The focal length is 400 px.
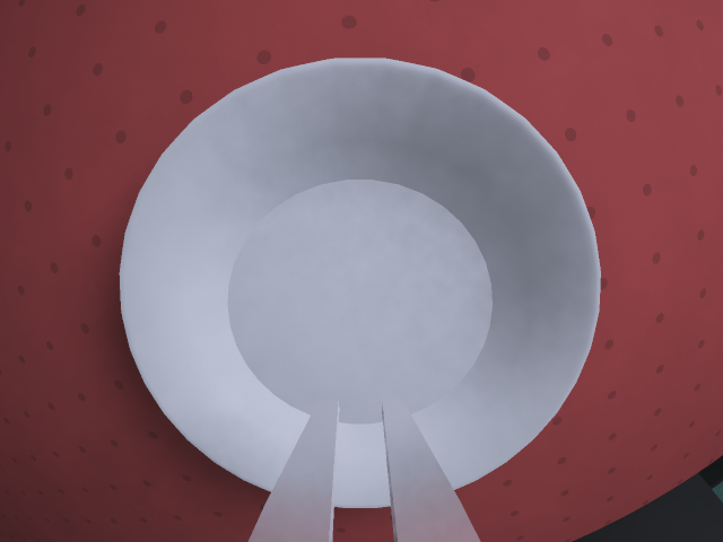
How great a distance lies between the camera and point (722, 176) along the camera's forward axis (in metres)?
0.154

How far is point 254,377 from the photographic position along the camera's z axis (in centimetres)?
18.2

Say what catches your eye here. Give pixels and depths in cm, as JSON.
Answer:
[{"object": "plate", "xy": [359, 272], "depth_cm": 16.7}]

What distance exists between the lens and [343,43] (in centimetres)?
14.2

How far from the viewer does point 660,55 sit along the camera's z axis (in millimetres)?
137

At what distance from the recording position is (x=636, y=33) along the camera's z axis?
135 mm

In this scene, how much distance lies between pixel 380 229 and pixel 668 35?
182 mm

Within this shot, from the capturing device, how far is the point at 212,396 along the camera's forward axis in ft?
0.577

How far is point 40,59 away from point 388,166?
18.9cm

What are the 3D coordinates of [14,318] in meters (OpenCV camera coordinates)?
(-0.216, 0.030, 0.180)

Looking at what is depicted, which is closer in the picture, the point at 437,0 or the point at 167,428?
the point at 437,0

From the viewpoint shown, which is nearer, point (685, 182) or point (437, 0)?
point (437, 0)

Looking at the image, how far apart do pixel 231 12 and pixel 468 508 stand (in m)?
0.301

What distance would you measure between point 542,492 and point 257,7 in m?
0.316

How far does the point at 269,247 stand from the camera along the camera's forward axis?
16.3 centimetres

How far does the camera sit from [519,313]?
16.8cm

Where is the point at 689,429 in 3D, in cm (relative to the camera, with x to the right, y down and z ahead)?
(24.5, 11.8, 20.8)
